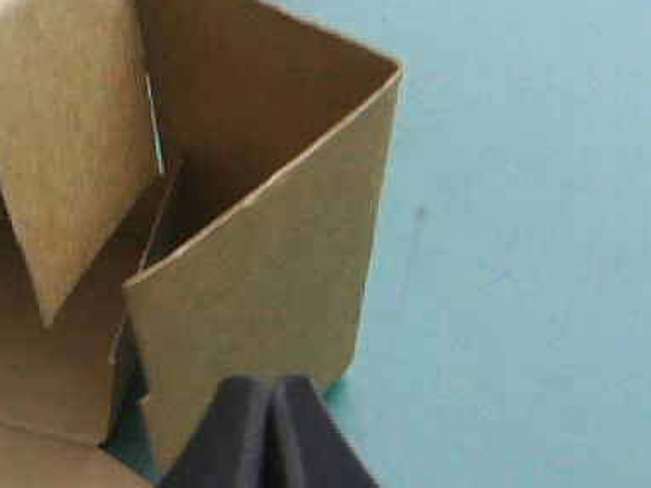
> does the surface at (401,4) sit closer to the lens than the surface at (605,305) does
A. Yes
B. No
B
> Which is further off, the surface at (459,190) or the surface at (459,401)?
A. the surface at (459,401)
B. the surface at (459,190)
B
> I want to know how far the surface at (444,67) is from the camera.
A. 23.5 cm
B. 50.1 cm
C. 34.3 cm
B
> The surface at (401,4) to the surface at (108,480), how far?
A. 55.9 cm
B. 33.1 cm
B
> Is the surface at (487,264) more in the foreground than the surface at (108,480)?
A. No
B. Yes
A
